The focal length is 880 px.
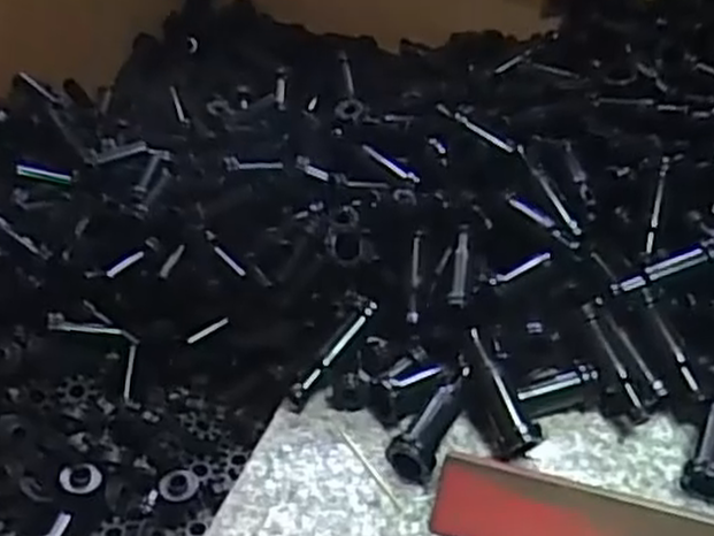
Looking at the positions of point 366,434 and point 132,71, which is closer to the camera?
point 366,434

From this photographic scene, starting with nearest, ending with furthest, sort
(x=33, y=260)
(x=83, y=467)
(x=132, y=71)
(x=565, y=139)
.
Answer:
(x=83, y=467) < (x=33, y=260) < (x=565, y=139) < (x=132, y=71)

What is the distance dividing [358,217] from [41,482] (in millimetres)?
225

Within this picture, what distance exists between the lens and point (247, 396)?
487 millimetres

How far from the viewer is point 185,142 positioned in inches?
22.15

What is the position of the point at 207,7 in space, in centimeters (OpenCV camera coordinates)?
(-13.5, -23.6, 80.3)

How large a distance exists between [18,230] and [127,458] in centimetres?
13.9

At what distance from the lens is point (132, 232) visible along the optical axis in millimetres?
499

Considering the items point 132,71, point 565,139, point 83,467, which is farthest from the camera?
point 132,71

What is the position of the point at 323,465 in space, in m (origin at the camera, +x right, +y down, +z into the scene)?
(-0.016, 0.097, 0.436)

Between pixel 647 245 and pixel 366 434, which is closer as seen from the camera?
pixel 366 434

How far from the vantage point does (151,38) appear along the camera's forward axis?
74.0 centimetres

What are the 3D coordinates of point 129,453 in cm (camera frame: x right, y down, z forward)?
(-11.5, 9.4, 44.8)

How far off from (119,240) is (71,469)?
133 millimetres

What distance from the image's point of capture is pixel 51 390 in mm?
461

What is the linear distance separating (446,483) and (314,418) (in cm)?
8.7

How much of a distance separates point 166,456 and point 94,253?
0.411 feet

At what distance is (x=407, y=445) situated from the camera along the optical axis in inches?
16.51

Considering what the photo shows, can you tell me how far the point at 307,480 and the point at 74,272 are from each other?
6.87 inches

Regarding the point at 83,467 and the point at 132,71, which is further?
the point at 132,71

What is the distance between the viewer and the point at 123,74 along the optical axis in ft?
2.356

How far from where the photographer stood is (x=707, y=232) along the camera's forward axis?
49.7cm

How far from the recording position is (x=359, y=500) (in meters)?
0.420
